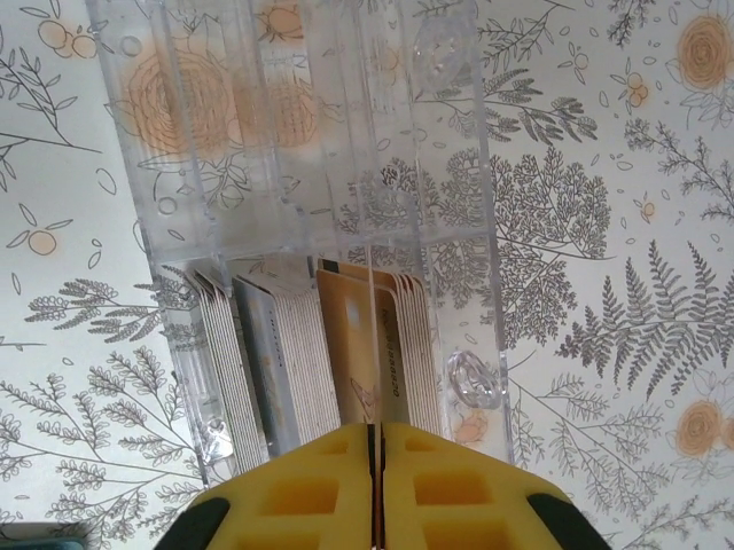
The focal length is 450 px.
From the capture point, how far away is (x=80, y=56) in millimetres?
167

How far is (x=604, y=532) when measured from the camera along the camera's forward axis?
290 mm

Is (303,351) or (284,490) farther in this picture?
(303,351)

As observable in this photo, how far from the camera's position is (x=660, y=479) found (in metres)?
0.298

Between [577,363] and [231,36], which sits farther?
[577,363]

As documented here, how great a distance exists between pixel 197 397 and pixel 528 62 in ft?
0.739

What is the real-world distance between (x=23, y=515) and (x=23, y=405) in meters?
0.048

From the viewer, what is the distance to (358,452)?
7.7 centimetres

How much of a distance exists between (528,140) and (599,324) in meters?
0.117

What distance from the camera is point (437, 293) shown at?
0.227 meters

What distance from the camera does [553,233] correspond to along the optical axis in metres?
0.242

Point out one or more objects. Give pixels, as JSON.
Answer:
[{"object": "clear plastic box", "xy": [287, 115]}, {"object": "tan card", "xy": [346, 344]}]

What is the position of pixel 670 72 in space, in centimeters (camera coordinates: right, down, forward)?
(16.9, -11.4, 24.9)

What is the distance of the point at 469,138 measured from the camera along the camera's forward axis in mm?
219

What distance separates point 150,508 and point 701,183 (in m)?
0.347

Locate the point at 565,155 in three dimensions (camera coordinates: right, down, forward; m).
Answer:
(0.104, -0.064, 0.237)

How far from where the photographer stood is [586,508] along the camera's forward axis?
0.923ft

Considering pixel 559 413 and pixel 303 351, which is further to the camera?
pixel 559 413
